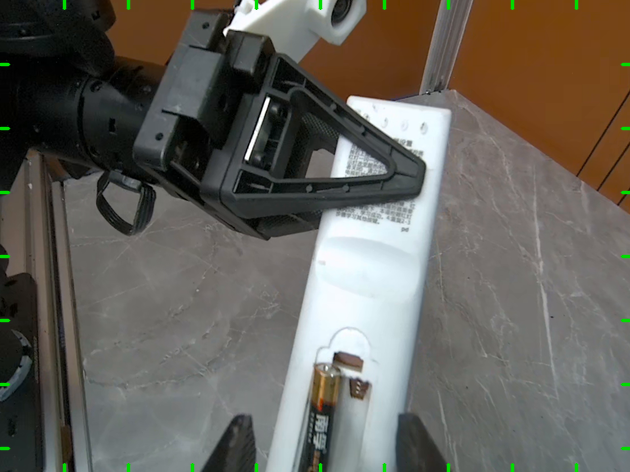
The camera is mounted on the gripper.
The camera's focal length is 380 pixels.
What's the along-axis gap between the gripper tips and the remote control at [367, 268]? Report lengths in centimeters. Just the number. 7.0
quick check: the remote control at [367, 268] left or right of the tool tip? right
